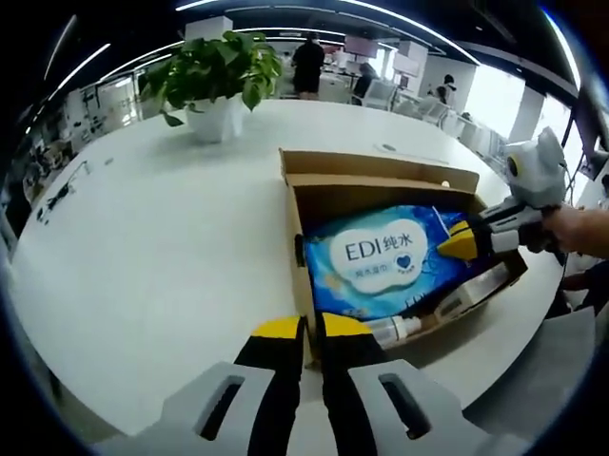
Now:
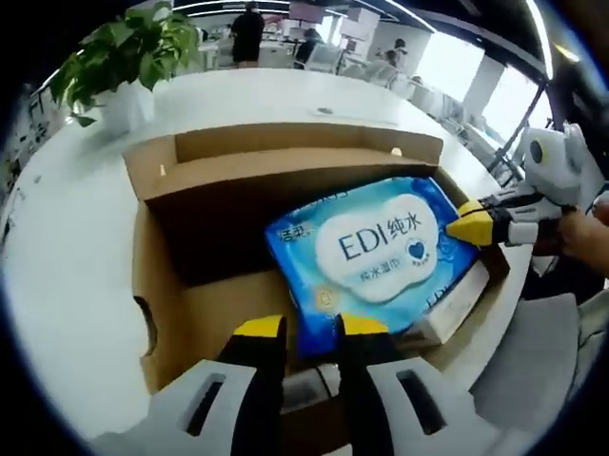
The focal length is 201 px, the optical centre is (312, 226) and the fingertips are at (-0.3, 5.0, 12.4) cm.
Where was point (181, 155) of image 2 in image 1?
[287, 168]
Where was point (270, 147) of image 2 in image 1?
[346, 172]
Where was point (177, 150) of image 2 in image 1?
[286, 163]
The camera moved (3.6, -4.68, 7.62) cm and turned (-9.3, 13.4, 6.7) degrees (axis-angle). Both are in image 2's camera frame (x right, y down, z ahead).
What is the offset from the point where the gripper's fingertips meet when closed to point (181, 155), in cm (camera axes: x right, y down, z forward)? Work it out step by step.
Same point in image 1: (287, 168)
Lens distortion: too large to triangulate
Depth by eye ≈ 20.5 cm
Right of the camera ≈ -16.6 cm
Down from the camera ≈ -9.1 cm
From the fingertips = (right, down, depth) − fingertips = (-16.6, -9.1, 20.5) − (-0.3, 5.0, 12.4) = (-16.3, -14.1, 8.1) cm
Would closing now pinch that exact spot? no
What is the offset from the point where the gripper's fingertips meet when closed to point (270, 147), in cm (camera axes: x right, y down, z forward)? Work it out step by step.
Same point in image 1: (346, 172)
Lens distortion: too large to triangulate
Depth by eye ≈ 26.0 cm
Right of the camera ≈ -5.7 cm
Down from the camera ≈ -11.0 cm
From the fingertips = (right, down, depth) − fingertips = (-5.7, -11.0, 26.0) − (-0.3, 5.0, 12.4) = (-5.4, -16.0, 13.6) cm
Would closing now pinch that exact spot? no
